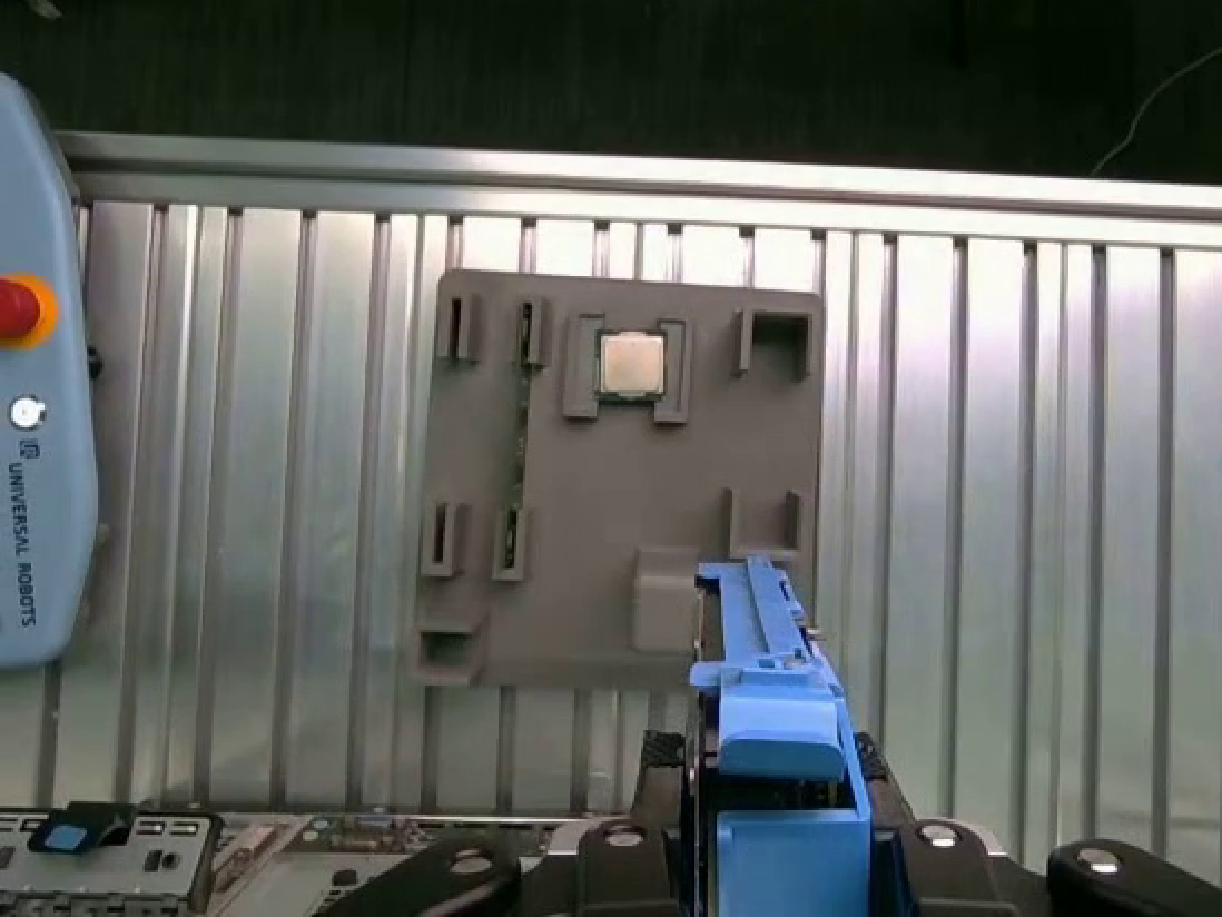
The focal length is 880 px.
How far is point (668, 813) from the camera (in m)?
0.119
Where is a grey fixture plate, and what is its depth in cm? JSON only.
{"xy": [626, 475], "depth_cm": 46.4}
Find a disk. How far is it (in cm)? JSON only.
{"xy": [769, 704], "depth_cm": 12.6}
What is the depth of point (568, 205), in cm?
47.6
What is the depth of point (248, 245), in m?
0.468
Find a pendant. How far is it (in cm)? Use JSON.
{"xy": [34, 452], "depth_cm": 42.1}
